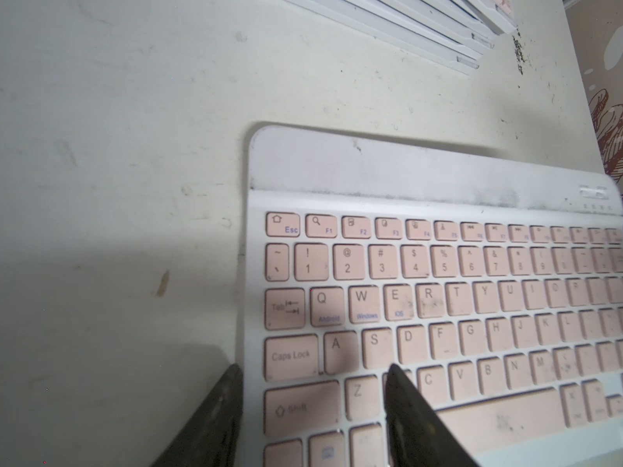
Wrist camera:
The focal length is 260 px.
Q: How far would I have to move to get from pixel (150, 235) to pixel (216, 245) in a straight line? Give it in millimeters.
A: 22 millimeters
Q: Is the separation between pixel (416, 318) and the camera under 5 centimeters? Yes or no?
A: no
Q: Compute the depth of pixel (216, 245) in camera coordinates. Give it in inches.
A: 3.9 inches
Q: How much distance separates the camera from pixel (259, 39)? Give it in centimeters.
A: 12.2 centimeters
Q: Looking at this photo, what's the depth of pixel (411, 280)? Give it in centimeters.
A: 11.6 centimeters
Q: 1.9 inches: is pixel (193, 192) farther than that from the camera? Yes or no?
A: yes
